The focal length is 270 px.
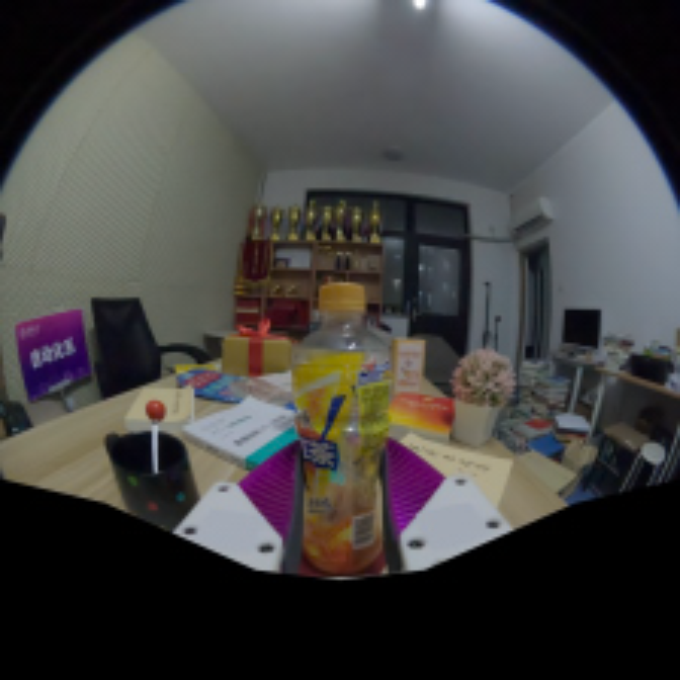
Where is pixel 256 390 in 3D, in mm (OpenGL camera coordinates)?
(-193, -117, -584)

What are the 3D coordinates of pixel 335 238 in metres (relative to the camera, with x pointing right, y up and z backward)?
(-0.060, 1.214, -3.049)

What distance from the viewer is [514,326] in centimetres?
326.5

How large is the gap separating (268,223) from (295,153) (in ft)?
3.350

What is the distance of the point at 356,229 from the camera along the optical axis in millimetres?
3022

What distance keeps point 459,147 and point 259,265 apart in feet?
9.419

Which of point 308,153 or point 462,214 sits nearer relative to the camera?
point 308,153

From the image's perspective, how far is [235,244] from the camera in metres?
2.900

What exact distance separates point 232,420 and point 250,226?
3.317 metres

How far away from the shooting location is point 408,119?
1.943 metres

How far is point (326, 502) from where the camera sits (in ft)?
0.399

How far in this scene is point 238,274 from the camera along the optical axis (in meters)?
3.109

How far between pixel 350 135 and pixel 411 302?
2.231m

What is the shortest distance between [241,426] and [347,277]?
2.868 m

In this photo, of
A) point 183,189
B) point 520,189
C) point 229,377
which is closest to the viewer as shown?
point 229,377

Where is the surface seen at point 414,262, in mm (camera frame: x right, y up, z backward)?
(965, 997, -3282)

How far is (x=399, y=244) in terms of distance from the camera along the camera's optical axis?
3.269 m

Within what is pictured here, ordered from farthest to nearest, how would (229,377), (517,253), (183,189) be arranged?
1. (517,253)
2. (183,189)
3. (229,377)

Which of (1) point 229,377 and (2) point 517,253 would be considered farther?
(2) point 517,253

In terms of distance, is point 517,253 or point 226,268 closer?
point 226,268

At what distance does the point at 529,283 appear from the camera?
10.010ft

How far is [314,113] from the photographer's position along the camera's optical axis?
1953mm

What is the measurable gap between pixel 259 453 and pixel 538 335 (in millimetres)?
3803
